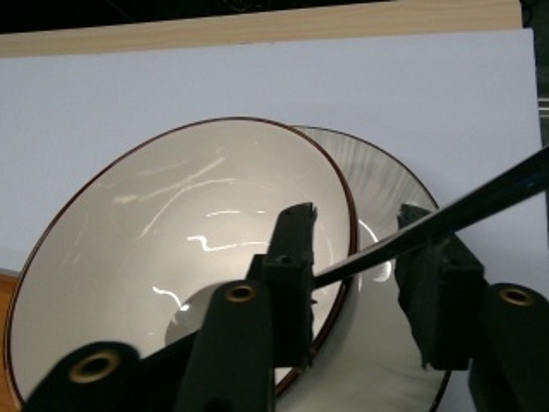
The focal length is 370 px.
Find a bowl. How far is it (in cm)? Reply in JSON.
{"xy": [158, 234], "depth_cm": 15.9}
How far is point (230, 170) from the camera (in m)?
0.16
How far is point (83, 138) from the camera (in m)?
0.30
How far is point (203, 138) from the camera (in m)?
0.15
